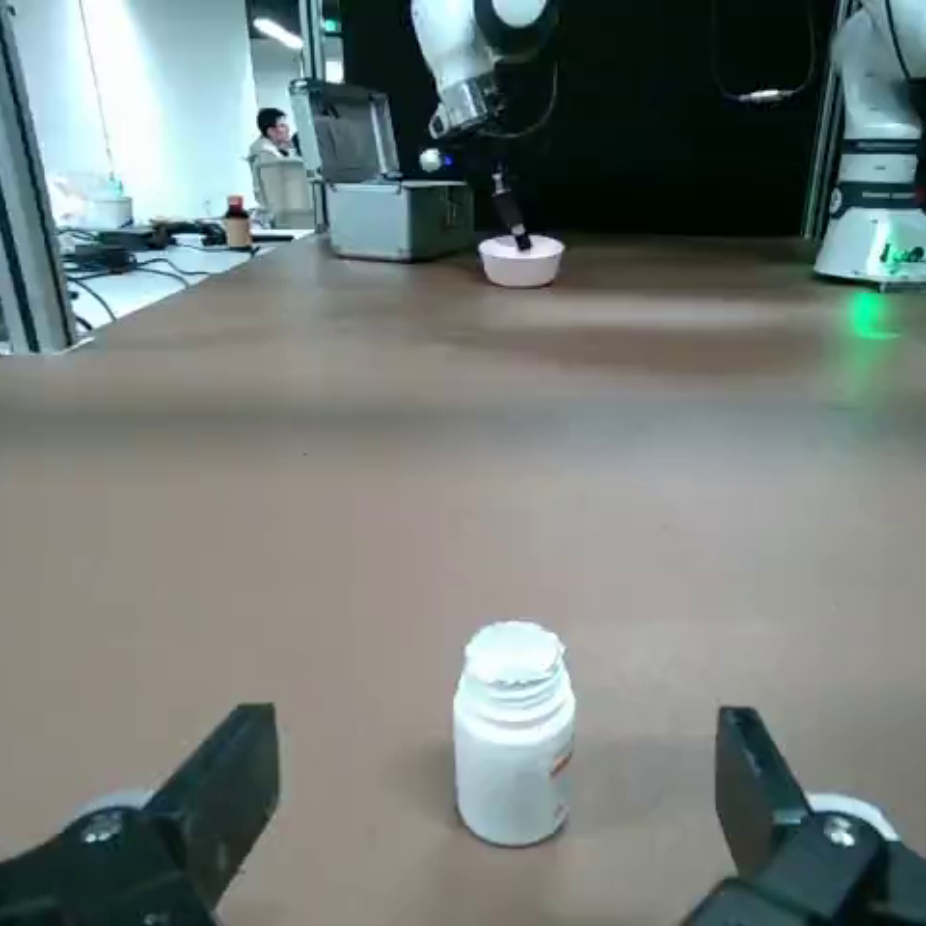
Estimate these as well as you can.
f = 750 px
[INFO] viewer distance to the white vitamin bottle at x=514, y=705: 194 mm
